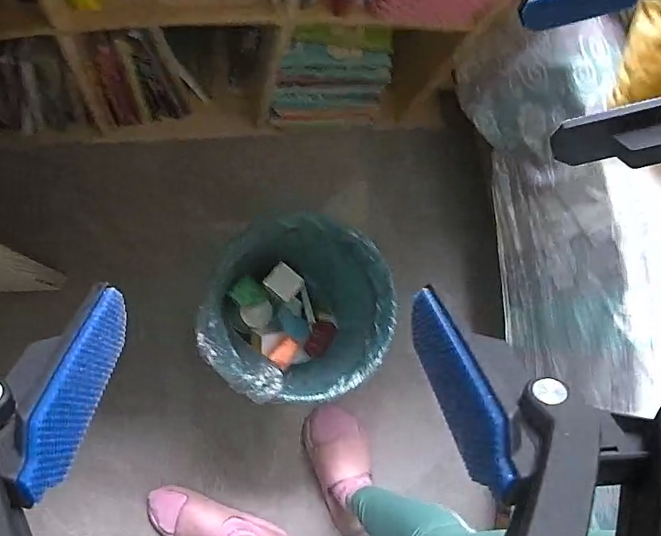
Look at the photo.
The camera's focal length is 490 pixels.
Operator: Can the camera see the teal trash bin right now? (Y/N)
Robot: Y
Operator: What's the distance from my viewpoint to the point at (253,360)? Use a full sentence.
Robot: The z-distance from the camera to the point at (253,360) is 60.7 cm.
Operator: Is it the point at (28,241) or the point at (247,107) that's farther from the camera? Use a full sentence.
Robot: Of the pair the point at (28,241) and the point at (247,107), the one farther out is the point at (247,107).
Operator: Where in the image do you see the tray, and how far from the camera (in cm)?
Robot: I don't see the tray anywhere in the frame.
